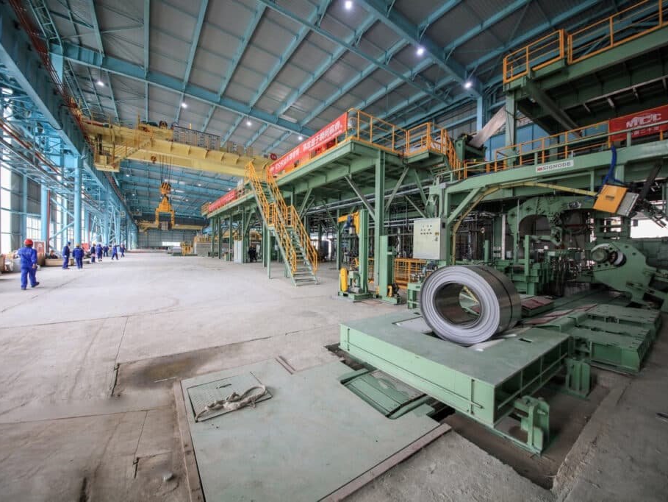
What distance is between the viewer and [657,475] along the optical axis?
1.80 m

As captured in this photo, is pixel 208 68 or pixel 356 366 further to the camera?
pixel 208 68

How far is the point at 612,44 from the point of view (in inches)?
278

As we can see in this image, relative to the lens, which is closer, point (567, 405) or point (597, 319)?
point (567, 405)

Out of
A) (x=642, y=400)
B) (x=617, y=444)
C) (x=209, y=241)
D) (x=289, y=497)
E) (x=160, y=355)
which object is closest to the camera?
(x=289, y=497)

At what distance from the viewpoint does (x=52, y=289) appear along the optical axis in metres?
8.94

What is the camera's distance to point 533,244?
1741 cm

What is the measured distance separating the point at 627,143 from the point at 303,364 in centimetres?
784

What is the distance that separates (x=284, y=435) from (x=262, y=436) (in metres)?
0.16

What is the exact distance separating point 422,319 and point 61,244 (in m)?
36.0

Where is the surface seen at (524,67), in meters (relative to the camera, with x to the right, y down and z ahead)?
(6.40, -6.14, 9.04)

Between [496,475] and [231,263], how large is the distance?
2195cm

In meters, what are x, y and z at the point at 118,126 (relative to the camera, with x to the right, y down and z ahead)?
(-11.18, -6.47, 14.39)

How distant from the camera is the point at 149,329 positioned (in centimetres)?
504

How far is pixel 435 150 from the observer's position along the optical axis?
8520mm

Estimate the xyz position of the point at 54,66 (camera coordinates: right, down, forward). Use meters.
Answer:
(-12.69, -8.37, 12.64)

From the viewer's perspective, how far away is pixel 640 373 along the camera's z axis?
135 inches

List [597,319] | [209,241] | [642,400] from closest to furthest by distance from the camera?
[642,400] < [597,319] < [209,241]

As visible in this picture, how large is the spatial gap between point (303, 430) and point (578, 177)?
966 cm

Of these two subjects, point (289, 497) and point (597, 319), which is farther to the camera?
point (597, 319)

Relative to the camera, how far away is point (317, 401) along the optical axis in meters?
2.57

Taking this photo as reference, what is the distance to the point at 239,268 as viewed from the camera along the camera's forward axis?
679 inches

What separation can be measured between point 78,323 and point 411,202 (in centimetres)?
1158
